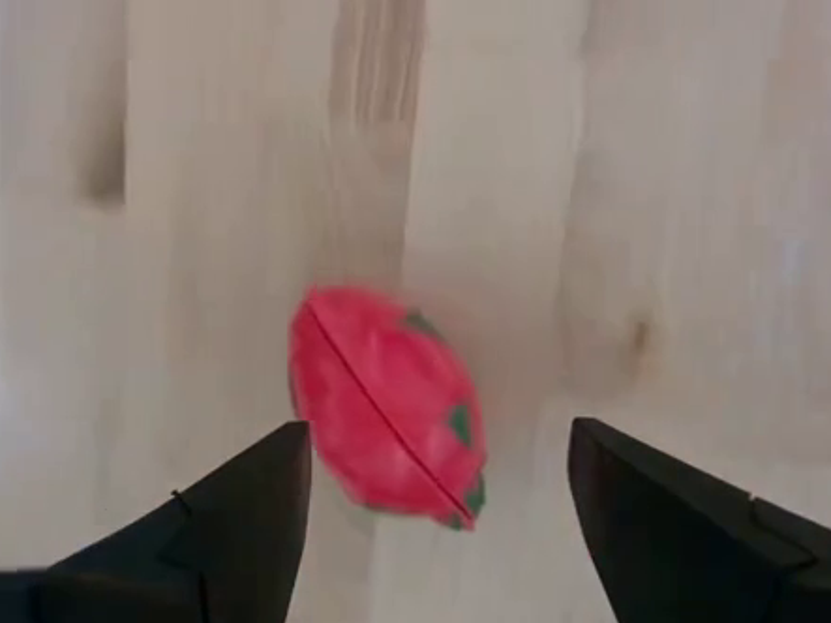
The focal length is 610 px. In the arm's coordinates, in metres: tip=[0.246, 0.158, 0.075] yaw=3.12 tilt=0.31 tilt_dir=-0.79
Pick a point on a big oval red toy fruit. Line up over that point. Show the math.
Big oval red toy fruit: pixel (387, 406)
Going straight down, the gripper lands at: (462, 386)
Error right in the image ≈ -0.018 m
Error up in the image ≈ -0.004 m
Image right, in the arm's axes = (cos(yaw), sin(yaw)) = (cos(3.12), sin(3.12)) = (-1.000, 0.022)
Image up, in the arm's axes = (-sin(yaw), cos(yaw)) = (-0.022, -1.000)
Move = error right × image right + error up × image up = -0.018 × (-1.000, 0.022) + (-0.004) × (-0.022, -1.000) = (0.018, 0.004) m
Goal = tip + move = (0.246, 0.158) + (0.018, 0.004) = (0.264, 0.162) m
Length of the move = √(0.018² + 0.004²) = 0.018 m
Lined up before moving (within 0.02 m)? 0.018 < 0.02, so yes
